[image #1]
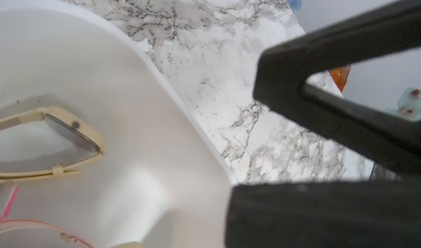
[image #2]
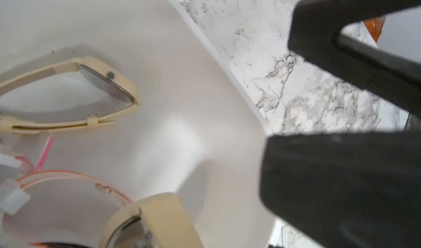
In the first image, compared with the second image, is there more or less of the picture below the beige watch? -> less
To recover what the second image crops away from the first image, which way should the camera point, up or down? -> up
